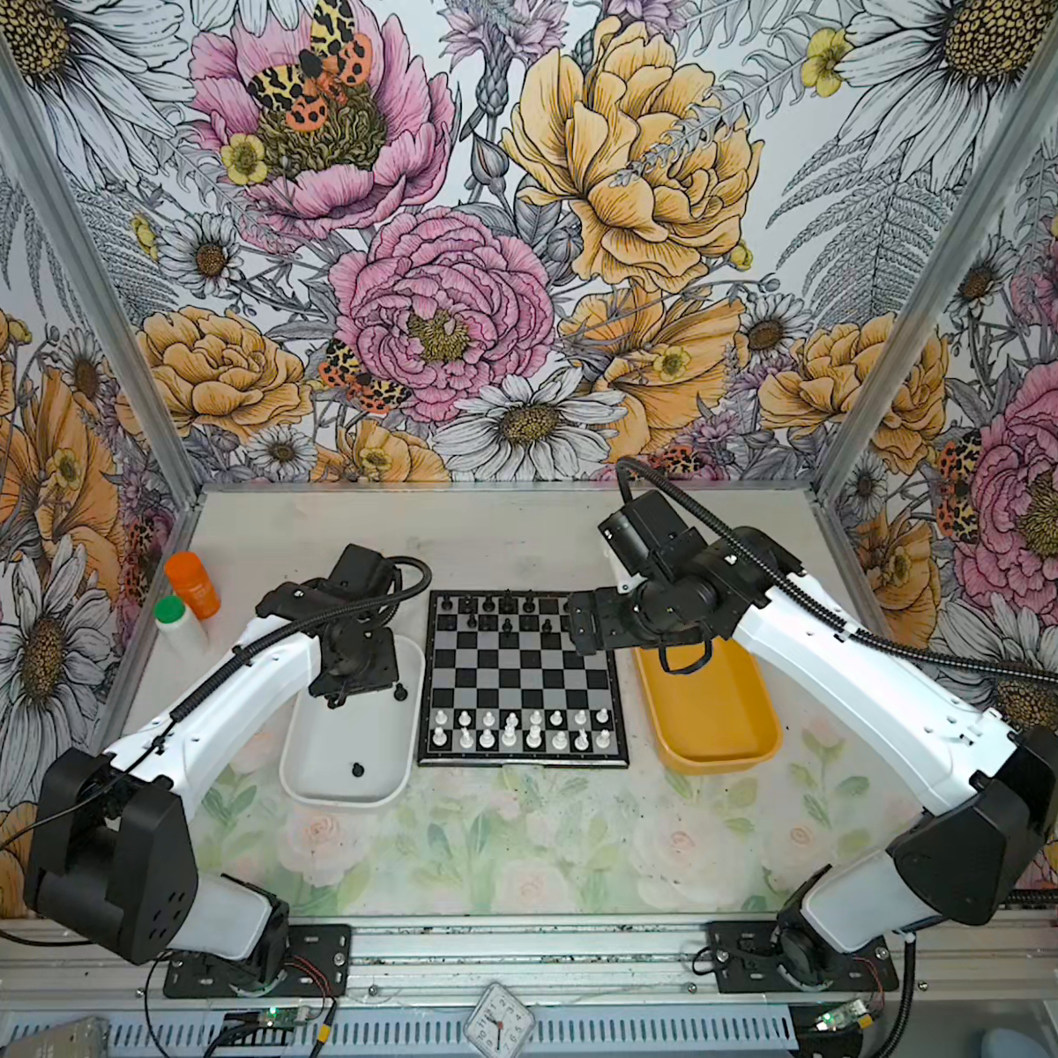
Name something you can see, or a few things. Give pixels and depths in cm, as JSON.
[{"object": "black white chess board", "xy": [507, 678], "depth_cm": 97.0}, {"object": "orange bottle", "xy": [190, 579], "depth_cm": 100.2}]
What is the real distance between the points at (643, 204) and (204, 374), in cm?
72.3
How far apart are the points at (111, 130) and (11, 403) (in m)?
0.363
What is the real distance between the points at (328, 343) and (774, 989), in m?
1.039
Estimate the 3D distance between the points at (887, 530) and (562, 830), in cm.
74.2
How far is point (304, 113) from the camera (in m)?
0.827
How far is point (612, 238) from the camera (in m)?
0.947
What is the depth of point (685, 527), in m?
0.599
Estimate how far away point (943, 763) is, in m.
0.433
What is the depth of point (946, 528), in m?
0.978
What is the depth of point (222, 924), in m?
0.583
